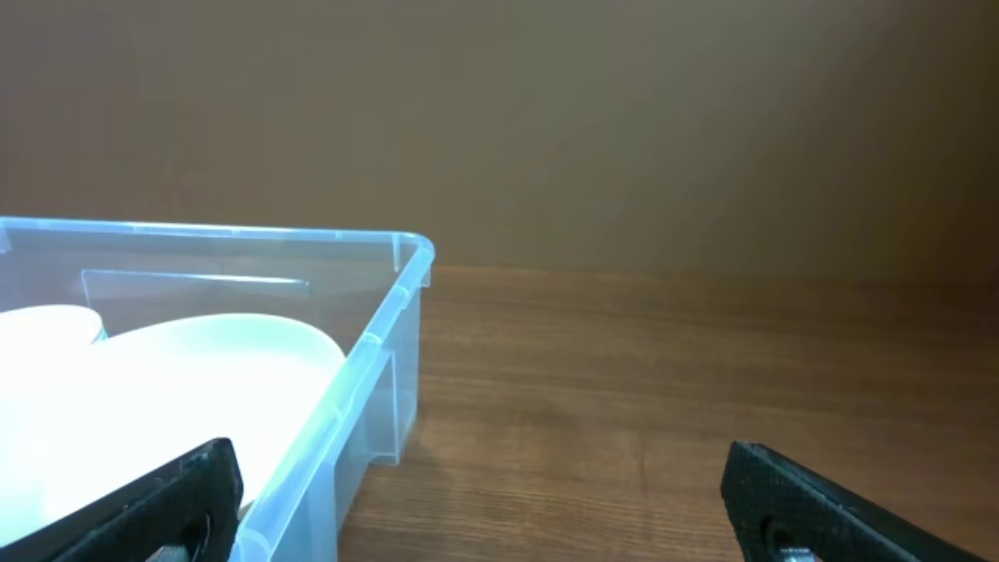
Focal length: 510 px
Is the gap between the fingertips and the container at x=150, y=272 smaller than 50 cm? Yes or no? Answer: yes
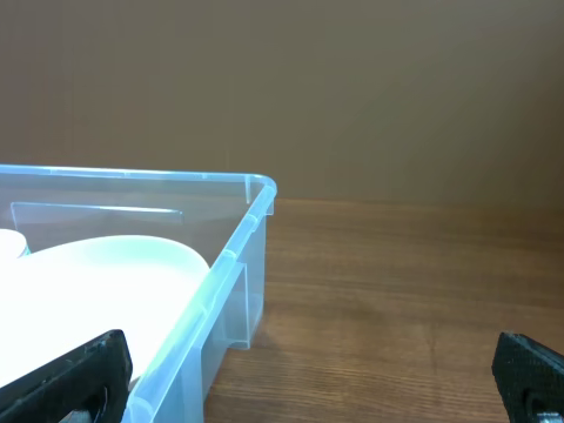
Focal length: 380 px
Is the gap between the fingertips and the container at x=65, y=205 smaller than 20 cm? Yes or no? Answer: no
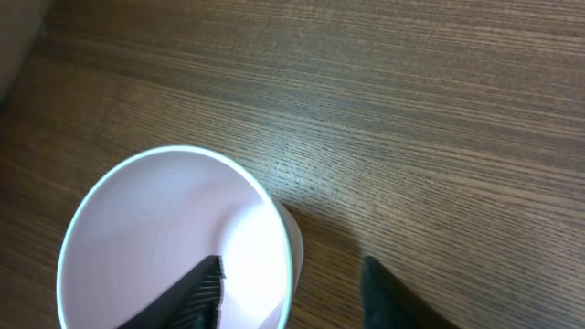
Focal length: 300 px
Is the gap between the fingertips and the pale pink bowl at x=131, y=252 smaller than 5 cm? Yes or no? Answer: no
